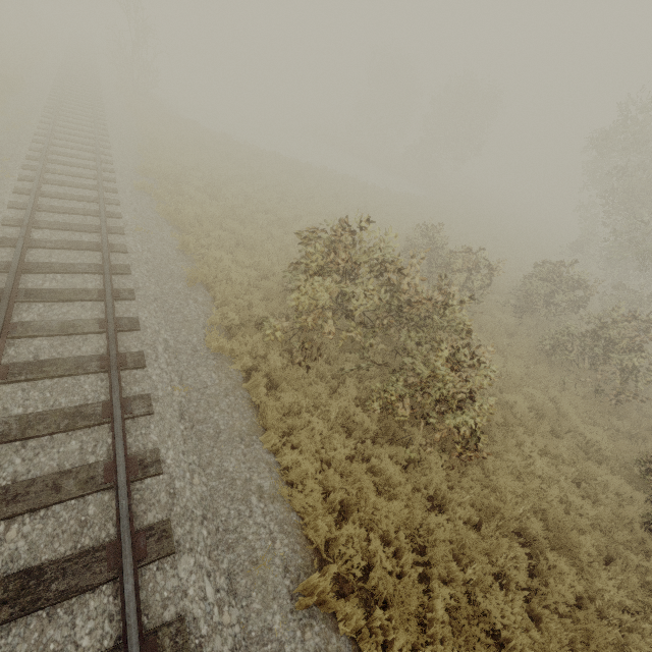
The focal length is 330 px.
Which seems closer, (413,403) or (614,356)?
(413,403)

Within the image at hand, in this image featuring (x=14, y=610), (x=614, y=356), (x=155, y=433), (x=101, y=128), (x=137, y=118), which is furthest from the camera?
(x=137, y=118)

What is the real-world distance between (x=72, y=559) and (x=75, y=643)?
74 cm

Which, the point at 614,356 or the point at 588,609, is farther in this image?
the point at 614,356

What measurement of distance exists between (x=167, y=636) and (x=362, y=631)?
237 centimetres

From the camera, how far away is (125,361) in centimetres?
576

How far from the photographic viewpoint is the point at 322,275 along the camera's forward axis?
7.00 metres

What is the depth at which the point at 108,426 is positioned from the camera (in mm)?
4848

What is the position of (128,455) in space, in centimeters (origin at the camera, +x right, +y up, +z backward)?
(-276, -182, -456)

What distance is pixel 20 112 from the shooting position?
14.5 metres

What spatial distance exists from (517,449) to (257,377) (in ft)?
20.0

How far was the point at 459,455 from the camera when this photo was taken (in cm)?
660

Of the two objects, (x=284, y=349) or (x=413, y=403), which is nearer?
(x=413, y=403)

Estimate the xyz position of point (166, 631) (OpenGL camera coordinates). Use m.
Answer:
(-1.64, -3.14, -3.35)

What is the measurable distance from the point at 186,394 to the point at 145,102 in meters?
30.3

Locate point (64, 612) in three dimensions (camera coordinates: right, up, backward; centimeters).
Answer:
(-263, -288, -328)

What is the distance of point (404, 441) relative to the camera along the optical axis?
709cm

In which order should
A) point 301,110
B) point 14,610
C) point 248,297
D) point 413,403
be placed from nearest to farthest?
1. point 14,610
2. point 413,403
3. point 248,297
4. point 301,110

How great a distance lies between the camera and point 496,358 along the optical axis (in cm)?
1064

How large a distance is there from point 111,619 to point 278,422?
3447 millimetres

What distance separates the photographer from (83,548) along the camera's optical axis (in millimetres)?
3693
